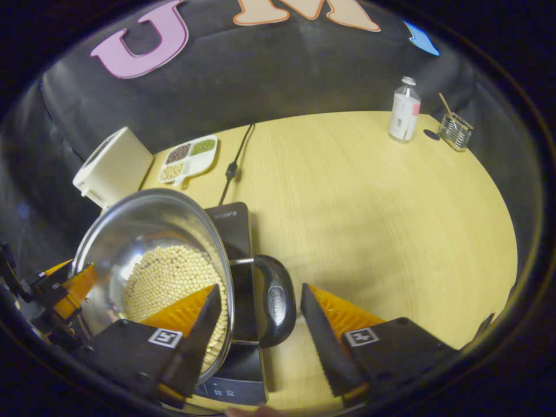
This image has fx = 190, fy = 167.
### What depth would a depth sensor at the camera report for point (177,291)? Measure in millimeters. Leave out the unit.
182

### Say the depth of point (337,157). Measure in millimeters. Leave out the unit.
354

### Quick one: depth of point (391,223)? Measure in millimeters. Leave out the unit.
254

### does point (380,308) sit further than 300 millimeters away from the lens
No.

### How far does point (331,85) lie from the point of view of this shot? Measure in millimeters. Leave out the unit.
373

### How far is point (391,223) located from point (177,291)? Measure in millimeters. Leave out the unit.
322

### what's the real distance point (380,308) to point (331,85)
Measure in millimeters. Leave out the unit.
547

